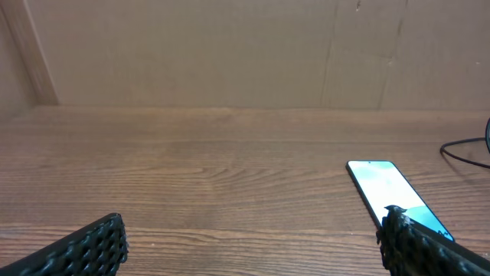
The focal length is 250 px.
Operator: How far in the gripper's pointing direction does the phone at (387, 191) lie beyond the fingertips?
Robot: 8.2 inches.
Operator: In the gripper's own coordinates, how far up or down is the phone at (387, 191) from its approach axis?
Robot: 5.8 inches down.
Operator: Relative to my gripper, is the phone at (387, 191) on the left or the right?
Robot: Right.
